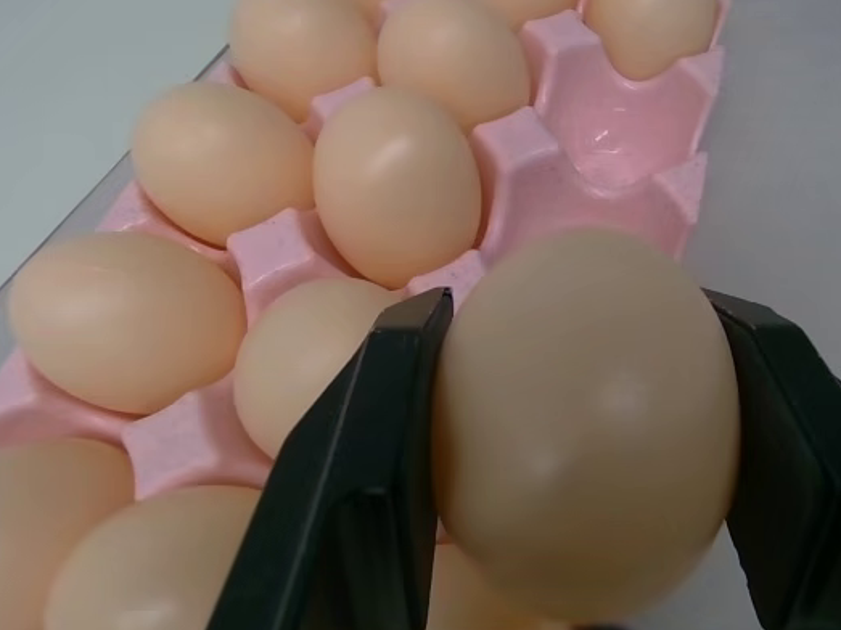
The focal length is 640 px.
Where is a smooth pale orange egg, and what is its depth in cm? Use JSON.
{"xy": [222, 159], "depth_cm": 13.2}
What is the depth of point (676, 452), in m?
0.07
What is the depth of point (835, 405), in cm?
6.7
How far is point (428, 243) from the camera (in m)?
0.13
